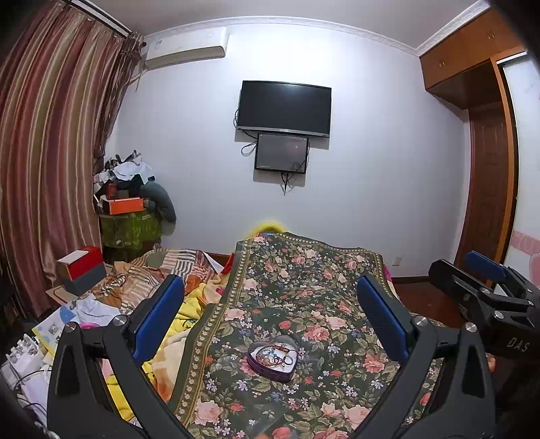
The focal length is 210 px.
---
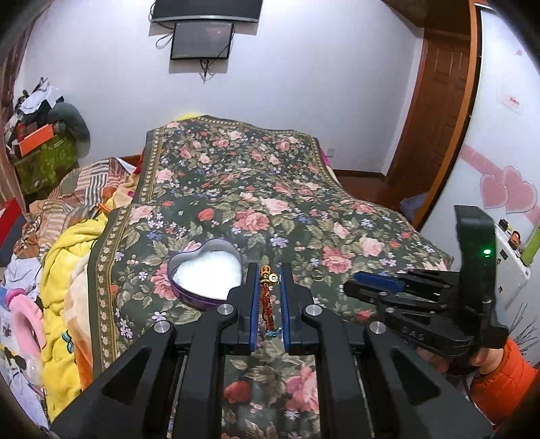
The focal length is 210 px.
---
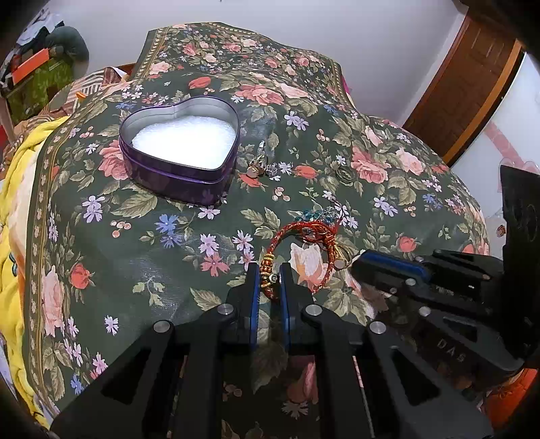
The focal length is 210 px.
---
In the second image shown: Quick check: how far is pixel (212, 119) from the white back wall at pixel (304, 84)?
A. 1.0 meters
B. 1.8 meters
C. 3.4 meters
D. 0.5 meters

A

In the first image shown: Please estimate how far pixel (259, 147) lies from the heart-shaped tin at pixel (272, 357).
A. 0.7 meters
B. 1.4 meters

B

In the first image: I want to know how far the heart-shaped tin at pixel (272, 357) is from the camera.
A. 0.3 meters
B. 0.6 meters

A

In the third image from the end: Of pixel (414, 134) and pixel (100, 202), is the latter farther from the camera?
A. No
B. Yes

A

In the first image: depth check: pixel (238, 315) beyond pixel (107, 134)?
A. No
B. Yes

A

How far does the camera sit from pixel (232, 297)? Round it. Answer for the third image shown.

0.1 meters

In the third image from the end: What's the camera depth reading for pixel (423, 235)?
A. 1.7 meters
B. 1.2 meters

A

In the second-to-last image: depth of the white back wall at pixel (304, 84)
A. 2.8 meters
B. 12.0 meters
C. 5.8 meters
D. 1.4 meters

D

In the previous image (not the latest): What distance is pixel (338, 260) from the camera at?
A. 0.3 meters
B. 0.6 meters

A

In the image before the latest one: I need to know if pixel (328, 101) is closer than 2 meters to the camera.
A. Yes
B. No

A

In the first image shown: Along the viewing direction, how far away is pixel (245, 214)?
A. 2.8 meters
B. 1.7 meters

B

